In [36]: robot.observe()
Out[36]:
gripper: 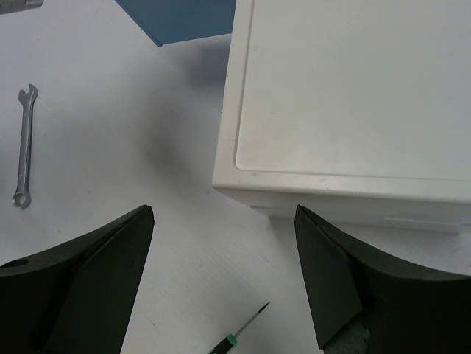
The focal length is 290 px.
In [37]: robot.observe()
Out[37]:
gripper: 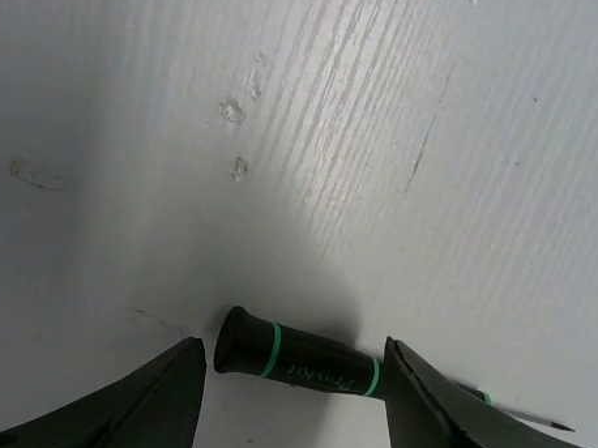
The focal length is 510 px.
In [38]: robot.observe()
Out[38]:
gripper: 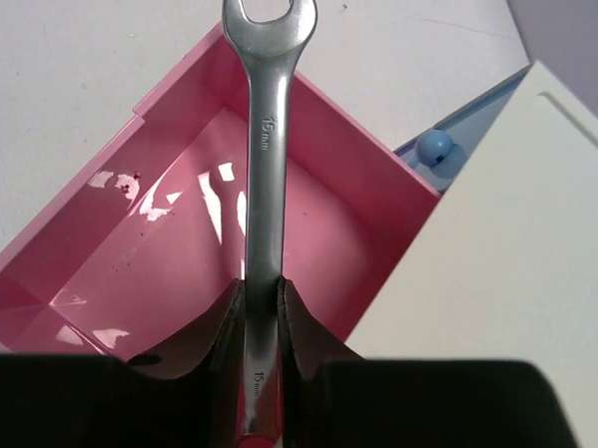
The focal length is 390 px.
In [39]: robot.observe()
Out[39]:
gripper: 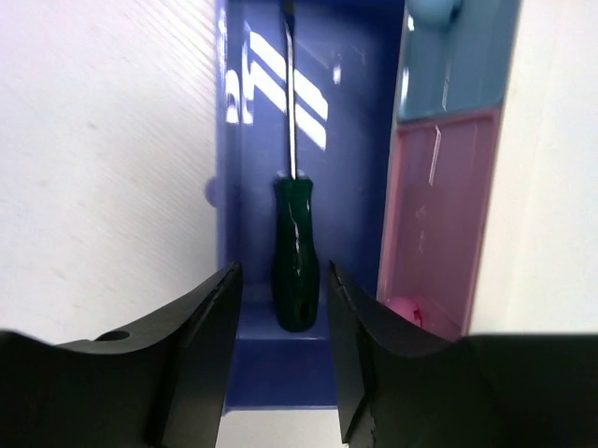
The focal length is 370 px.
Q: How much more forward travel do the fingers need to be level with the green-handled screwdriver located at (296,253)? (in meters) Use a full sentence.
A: The green-handled screwdriver located at (296,253) lies ahead of the gripper tips, along the gripper axis, by 0.053 m.
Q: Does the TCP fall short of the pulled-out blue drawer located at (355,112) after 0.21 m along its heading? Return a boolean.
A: False
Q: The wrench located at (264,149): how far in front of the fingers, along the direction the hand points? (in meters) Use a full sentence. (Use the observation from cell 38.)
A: The fingertips would draw level with the wrench located at (264,149) after a forward move of 0.026 m.
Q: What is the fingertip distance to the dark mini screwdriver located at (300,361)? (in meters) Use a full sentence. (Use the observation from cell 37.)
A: The gap from the gripper tips to the dark mini screwdriver located at (300,361) is around 0.004 m.
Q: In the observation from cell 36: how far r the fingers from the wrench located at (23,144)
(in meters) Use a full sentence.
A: The distance separating the wrench located at (23,144) from the fingertips is 0.394 m.
